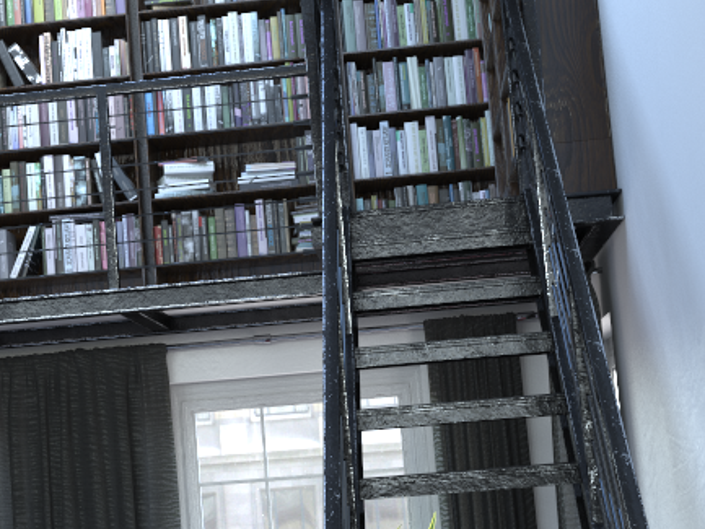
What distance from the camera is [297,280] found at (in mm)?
5620

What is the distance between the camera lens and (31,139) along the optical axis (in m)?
6.45

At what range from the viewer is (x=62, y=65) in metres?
6.48

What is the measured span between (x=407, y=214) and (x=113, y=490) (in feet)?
8.46

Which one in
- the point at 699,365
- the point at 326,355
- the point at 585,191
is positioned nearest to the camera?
the point at 326,355

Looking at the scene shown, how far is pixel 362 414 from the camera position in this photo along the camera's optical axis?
369cm

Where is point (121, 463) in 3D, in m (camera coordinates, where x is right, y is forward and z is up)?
(-1.03, 6.35, -0.88)

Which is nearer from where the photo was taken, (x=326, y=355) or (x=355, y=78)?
(x=326, y=355)

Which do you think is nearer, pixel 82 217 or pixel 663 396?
pixel 663 396

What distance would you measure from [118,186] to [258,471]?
4.81 ft

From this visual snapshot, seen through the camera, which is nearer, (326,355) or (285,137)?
(326,355)

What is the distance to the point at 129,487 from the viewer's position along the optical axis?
6.33m

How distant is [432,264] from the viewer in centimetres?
557

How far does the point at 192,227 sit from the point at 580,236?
1988mm

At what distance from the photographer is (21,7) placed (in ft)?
21.4

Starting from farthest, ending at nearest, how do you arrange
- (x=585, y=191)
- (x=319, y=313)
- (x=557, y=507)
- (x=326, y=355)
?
1. (x=319, y=313)
2. (x=557, y=507)
3. (x=585, y=191)
4. (x=326, y=355)

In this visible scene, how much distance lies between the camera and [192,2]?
6.57 metres

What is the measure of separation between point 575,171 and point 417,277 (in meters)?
1.21

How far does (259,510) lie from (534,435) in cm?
129

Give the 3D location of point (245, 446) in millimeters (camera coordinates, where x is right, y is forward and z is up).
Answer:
(-496, 6608, -841)

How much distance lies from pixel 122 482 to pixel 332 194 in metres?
3.08

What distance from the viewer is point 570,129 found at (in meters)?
4.54

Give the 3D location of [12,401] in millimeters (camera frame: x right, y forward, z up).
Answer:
(-1535, 6432, -617)
